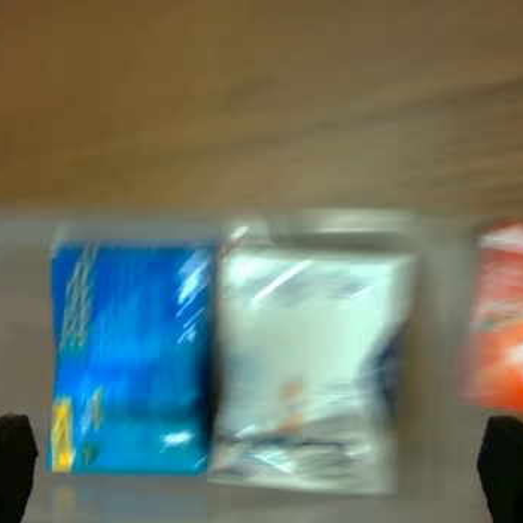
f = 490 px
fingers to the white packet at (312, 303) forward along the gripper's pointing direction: 4.8 inches
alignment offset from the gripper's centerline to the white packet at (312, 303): 1.1 inches to the right, 1.4 inches down
